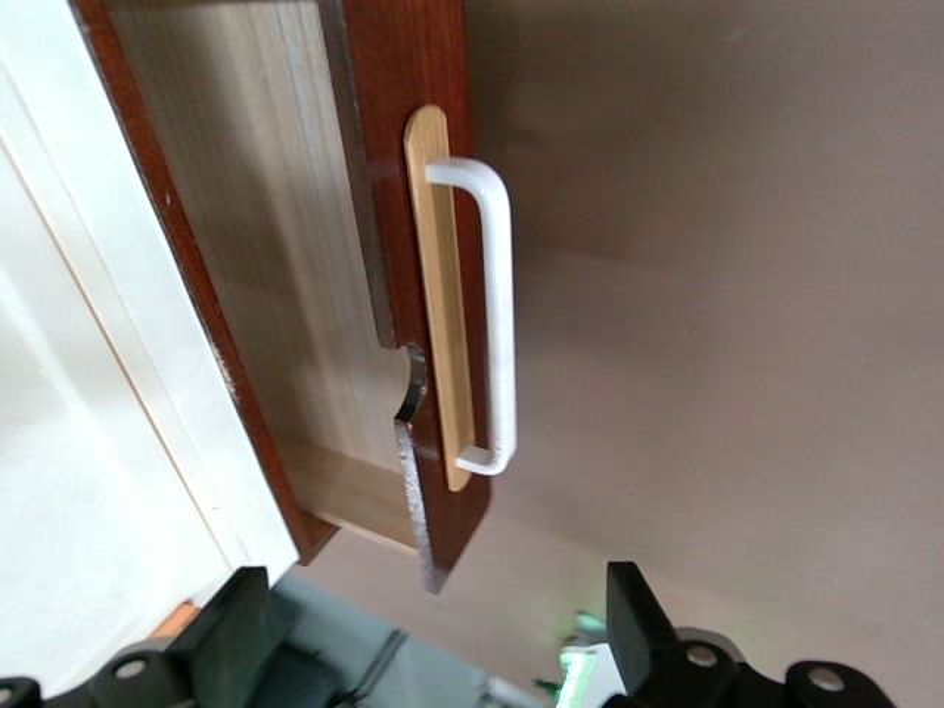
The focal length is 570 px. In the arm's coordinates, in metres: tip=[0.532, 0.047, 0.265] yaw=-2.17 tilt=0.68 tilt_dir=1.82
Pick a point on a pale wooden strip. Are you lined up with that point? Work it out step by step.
Pale wooden strip: at (438, 295)
Where the gripper would land if lowered vertically: (662, 208)
Offset right in the image ≈ -0.064 m
Offset up in the image ≈ 0.006 m, ignoring height (the point only appears below the landing spot because of the viewpoint)
Image right, in the arm's axes = (cos(yaw), sin(yaw)) = (cos(-2.17), sin(-2.17)) = (-0.564, -0.826)
Image up, in the arm's axes = (-sin(yaw), cos(yaw)) = (0.826, -0.564)
Move = offset right × image right + offset up × image up = -0.064 × (-0.564, -0.826) + 0.006 × (0.826, -0.564) = (0.041, 0.049) m
Goal = tip + move = (0.532, 0.047) + (0.041, 0.049) = (0.573, 0.096) m
Length of the move = √(0.041² + 0.049²) = 0.064 m
Lined up (within 0.02 m)? 0.064 ≥ 0.02, so no
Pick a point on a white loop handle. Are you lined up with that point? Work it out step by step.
White loop handle: at (499, 317)
Where the gripper would land if lowered vertically: (662, 208)
Offset right in the image ≈ -0.038 m
Offset up in the image ≈ -0.004 m
Image right, in the arm's axes = (cos(yaw), sin(yaw)) = (cos(-2.17), sin(-2.17)) = (-0.564, -0.826)
Image up, in the arm's axes = (-sin(yaw), cos(yaw)) = (0.826, -0.564)
Move = offset right × image right + offset up × image up = -0.038 × (-0.564, -0.826) + (-0.004) × (0.826, -0.564) = (0.018, 0.034) m
Goal = tip + move = (0.532, 0.047) + (0.018, 0.034) = (0.550, 0.081) m
Length of the move = √(0.018² + 0.034²) = 0.038 m
Lined up (within 0.02 m)? 0.038 ≥ 0.02, so no
